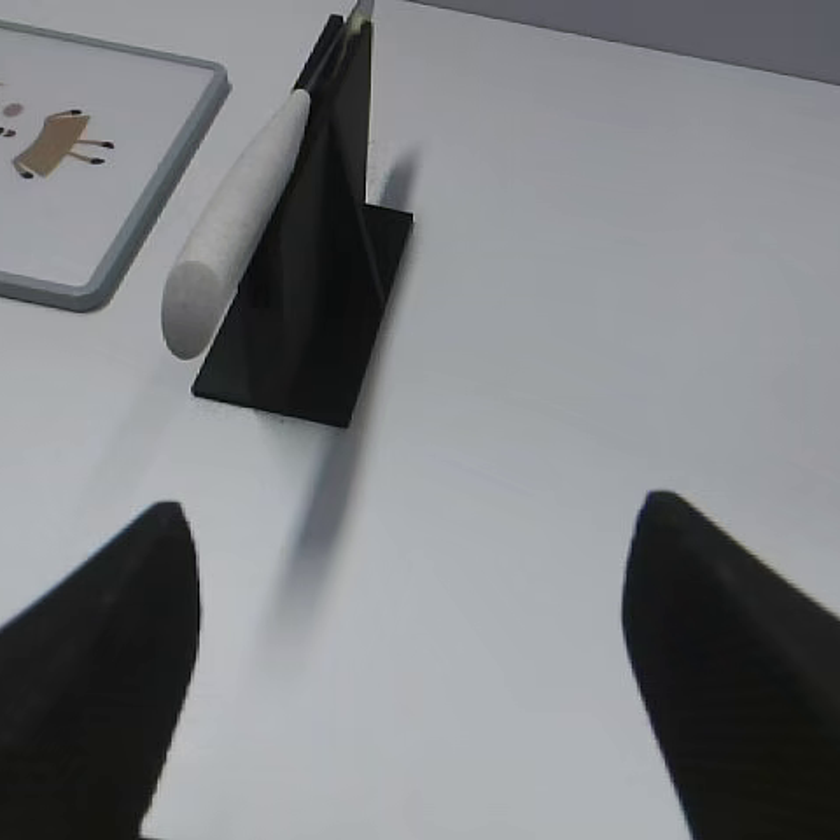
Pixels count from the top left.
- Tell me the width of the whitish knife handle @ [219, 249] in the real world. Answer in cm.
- 2 cm
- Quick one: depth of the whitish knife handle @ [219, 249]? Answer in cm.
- 27 cm
